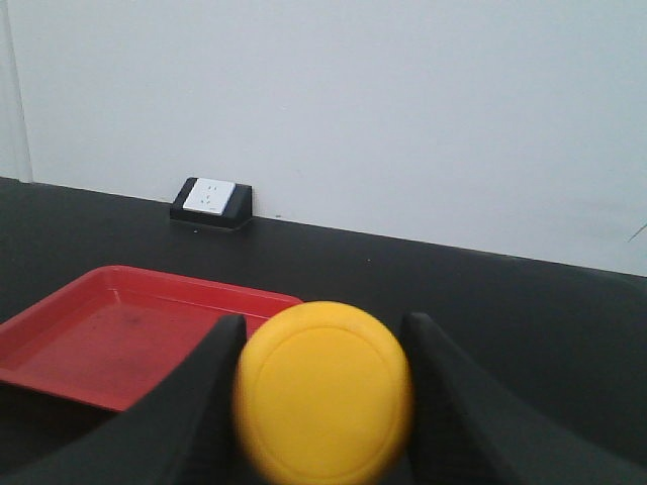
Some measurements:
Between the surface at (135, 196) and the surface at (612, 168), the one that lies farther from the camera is the surface at (135, 196).
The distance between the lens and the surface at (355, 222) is 1.030m.
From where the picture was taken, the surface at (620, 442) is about 0.525m away.
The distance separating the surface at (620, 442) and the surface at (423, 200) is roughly 0.541m.
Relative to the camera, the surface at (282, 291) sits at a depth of 0.780m.
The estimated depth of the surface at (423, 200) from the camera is 0.976m.
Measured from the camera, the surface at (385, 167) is 0.973m away.
